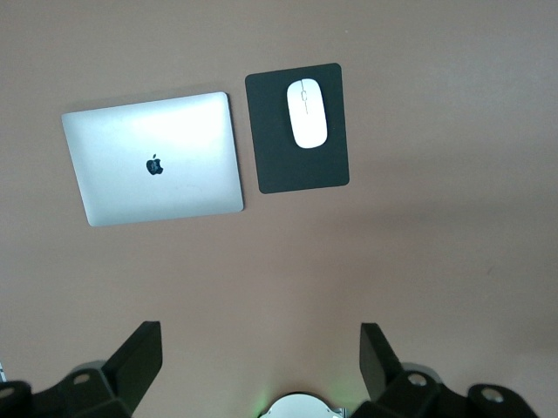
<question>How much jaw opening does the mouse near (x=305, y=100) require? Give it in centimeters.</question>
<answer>6.0</answer>
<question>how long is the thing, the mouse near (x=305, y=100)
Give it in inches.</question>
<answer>4.4</answer>
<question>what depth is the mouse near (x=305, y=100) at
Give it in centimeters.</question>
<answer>56.0</answer>
